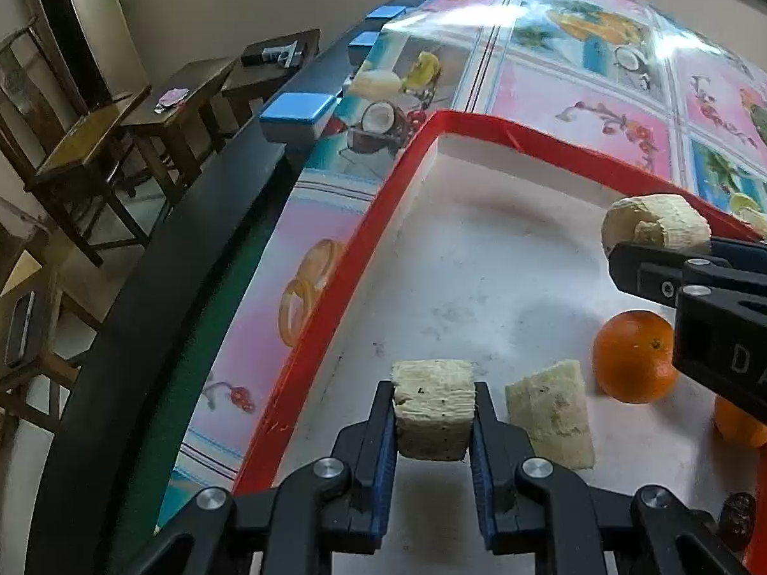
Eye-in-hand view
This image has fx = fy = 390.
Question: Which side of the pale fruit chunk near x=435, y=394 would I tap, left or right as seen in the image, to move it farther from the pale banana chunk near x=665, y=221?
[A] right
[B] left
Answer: A

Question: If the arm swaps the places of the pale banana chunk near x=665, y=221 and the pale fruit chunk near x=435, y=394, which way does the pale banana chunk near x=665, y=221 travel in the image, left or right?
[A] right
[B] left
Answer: B

